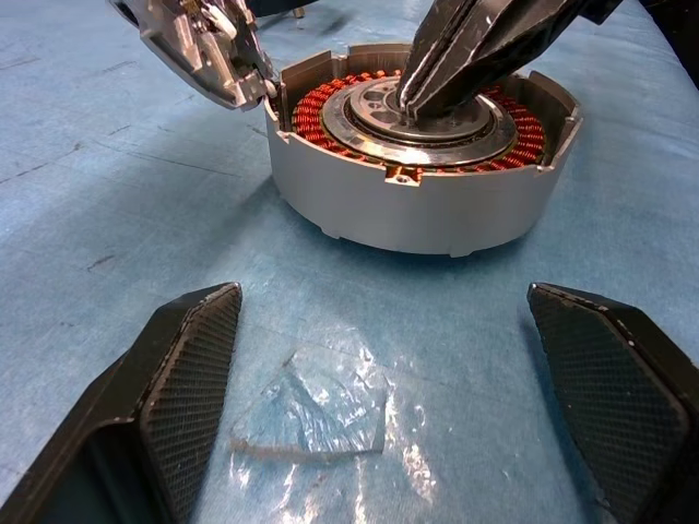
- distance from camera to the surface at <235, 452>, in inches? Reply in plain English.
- 3.3 inches, roughly.
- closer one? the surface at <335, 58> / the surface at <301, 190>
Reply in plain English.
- The surface at <301, 190> is closest.
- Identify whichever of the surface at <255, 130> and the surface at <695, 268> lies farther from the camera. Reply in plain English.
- It's the surface at <255, 130>.
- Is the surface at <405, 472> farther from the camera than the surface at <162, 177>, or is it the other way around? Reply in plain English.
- Probably the surface at <162, 177>.
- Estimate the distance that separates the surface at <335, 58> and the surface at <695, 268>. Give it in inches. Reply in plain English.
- It comes to 5.4 inches.
